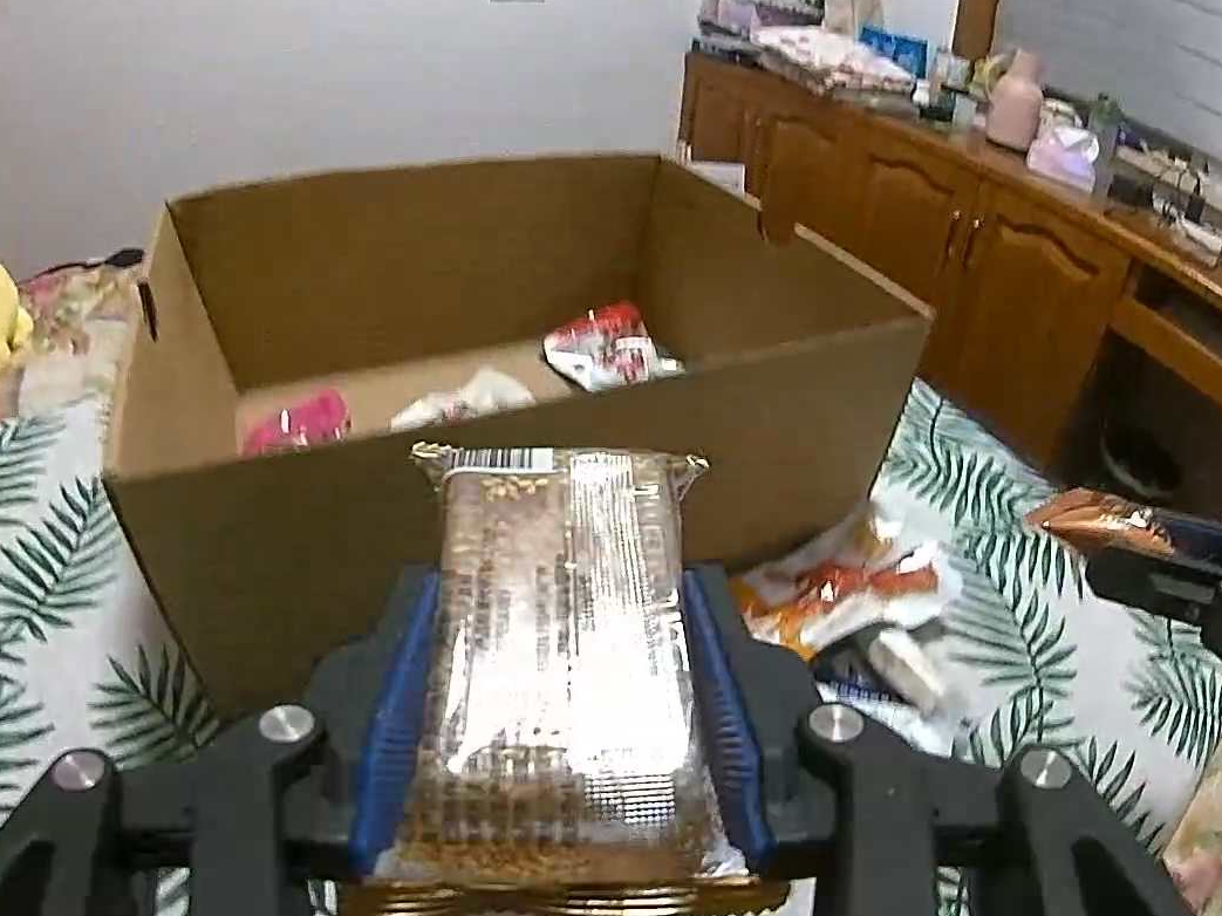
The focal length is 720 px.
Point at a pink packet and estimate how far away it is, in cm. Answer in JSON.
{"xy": [297, 419], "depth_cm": 34.1}
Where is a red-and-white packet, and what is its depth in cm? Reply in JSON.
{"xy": [607, 349], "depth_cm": 45.1}
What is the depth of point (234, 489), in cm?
17.6
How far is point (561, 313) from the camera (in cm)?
47.7
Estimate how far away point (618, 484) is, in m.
0.14
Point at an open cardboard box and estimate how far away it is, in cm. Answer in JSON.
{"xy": [320, 544], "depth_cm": 20.0}
